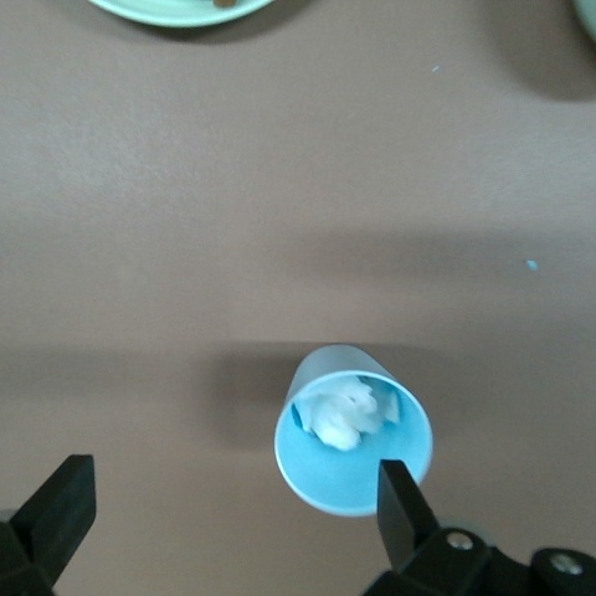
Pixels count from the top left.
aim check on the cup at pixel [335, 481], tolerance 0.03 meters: Nope
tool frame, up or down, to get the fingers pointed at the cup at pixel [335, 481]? Down
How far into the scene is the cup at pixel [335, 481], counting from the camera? 0.269 meters
